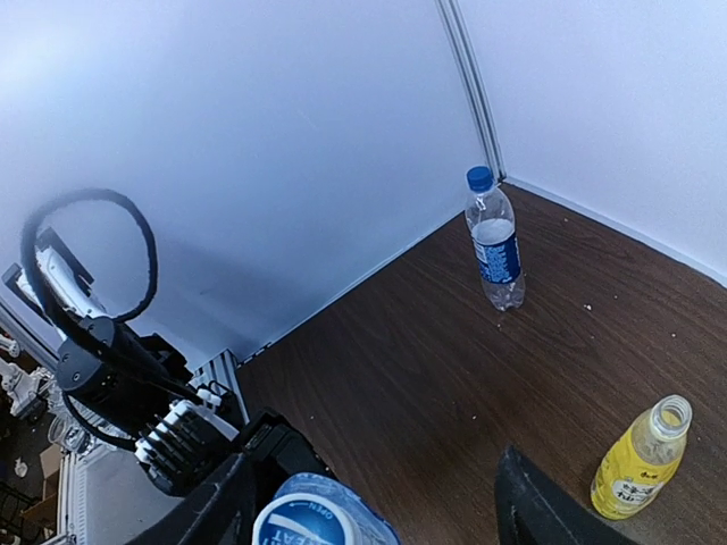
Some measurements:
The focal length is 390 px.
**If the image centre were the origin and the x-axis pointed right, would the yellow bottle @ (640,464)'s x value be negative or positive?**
positive

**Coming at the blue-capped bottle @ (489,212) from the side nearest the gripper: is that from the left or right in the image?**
left

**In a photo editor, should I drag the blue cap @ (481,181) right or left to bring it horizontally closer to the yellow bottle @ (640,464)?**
right

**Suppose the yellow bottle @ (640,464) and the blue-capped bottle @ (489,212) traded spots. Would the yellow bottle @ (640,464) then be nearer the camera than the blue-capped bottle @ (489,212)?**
no

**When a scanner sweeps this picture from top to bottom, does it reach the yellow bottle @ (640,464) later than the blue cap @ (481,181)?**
yes

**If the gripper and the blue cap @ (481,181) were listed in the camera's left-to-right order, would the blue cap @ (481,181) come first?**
no

